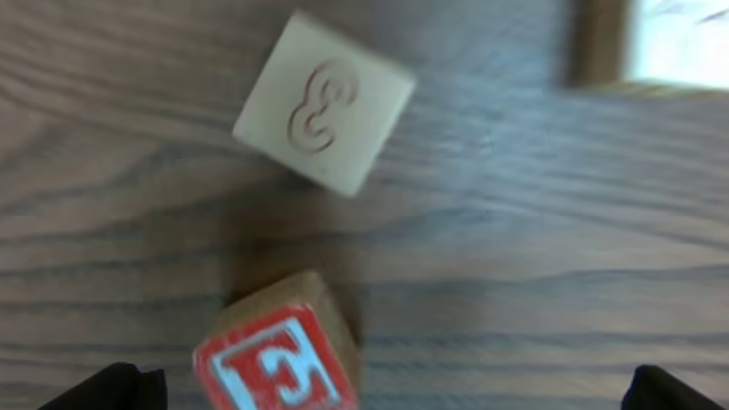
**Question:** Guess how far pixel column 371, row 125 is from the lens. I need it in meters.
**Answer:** Approximately 0.125 m.

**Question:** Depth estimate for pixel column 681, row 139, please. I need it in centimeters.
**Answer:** Approximately 15.5 cm.

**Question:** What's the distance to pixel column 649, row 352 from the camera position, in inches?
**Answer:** Approximately 6.4 in.

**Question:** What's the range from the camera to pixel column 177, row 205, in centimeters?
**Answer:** Approximately 15.9 cm.

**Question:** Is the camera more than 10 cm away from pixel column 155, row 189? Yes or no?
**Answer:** Yes.

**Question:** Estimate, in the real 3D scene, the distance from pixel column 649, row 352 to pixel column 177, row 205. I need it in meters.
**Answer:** Approximately 0.138 m.

